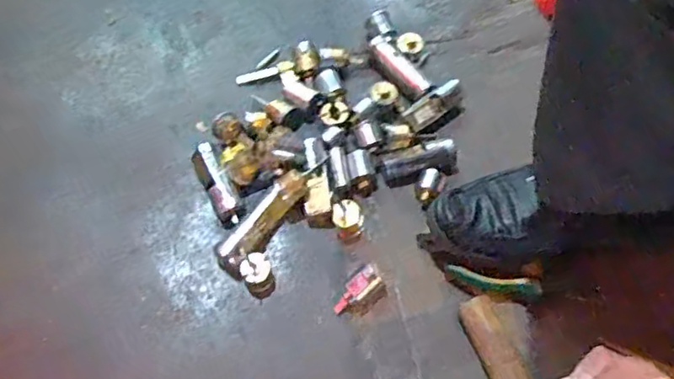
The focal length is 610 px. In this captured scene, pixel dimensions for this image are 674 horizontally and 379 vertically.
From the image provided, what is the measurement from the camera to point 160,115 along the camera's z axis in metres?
0.670

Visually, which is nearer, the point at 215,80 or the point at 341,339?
the point at 341,339

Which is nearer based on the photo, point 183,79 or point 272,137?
point 272,137

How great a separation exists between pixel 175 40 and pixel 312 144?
230 millimetres

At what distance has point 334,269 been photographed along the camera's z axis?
1.980ft

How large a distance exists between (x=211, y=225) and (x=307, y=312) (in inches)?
5.28

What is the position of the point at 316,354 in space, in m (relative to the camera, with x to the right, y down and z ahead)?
(-0.019, 0.155, 0.572)

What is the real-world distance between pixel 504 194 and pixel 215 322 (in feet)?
0.991

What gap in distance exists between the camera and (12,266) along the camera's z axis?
1.992ft

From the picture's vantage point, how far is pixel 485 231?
0.560m

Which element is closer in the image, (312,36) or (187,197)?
(187,197)

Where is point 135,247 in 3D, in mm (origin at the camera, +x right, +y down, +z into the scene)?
(-204, 58, 611)

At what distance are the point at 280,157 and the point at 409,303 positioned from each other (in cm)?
19.1

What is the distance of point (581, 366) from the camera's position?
54.3cm

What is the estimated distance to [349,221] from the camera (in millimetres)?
596

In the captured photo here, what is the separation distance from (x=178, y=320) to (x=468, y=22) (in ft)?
1.598

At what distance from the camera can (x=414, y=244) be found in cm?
61.4

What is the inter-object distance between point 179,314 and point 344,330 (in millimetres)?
160

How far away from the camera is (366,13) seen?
0.745 m

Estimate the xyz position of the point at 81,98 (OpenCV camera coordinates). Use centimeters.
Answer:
(-28.6, -10.2, 67.9)

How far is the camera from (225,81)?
2.262 feet
